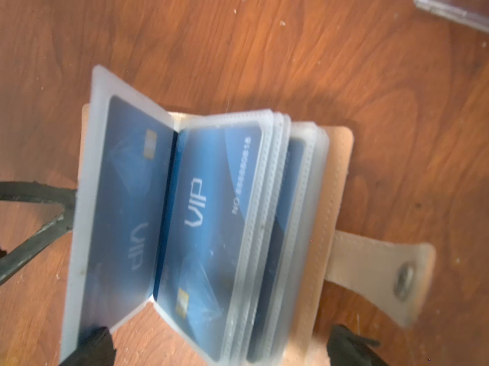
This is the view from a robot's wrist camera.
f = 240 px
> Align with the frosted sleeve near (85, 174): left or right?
left
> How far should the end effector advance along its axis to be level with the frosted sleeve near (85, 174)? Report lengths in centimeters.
0.6
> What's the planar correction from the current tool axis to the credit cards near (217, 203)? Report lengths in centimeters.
0.3 left, then 4.7 up
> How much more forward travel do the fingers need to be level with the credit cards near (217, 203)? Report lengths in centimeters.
2.3
